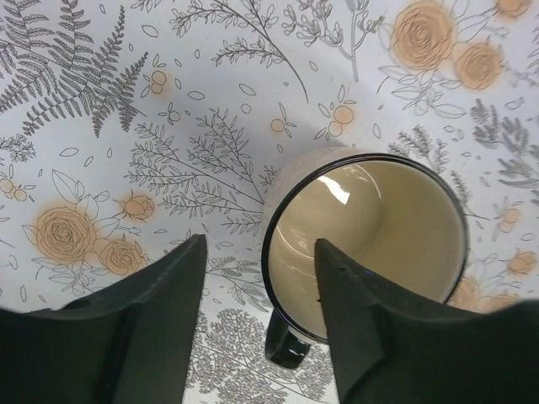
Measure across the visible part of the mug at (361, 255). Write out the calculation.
True size ≈ 8.8 cm
Endpoints: (261, 260), (467, 250)
Size in pixels = √((467 - 261)² + (260 - 250)²) = 206 px
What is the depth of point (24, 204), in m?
0.221
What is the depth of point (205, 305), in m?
0.240
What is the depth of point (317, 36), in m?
0.198
